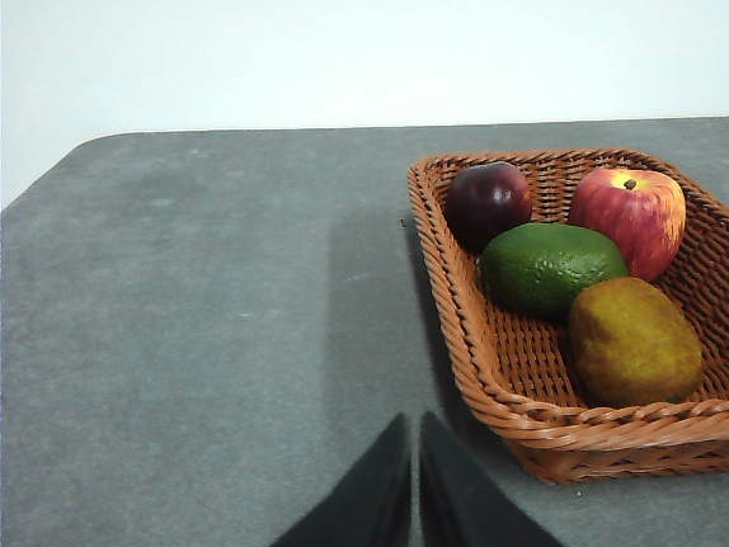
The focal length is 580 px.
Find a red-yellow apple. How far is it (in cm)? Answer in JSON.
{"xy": [630, 216], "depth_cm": 34.0}
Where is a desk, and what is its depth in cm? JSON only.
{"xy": [191, 340], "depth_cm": 34.2}
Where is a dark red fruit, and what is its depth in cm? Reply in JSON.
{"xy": [489, 202], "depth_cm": 38.1}
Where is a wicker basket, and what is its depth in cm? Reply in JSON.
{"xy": [507, 405], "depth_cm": 21.5}
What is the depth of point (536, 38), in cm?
68.0
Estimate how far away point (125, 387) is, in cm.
30.7
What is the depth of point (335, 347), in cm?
33.9
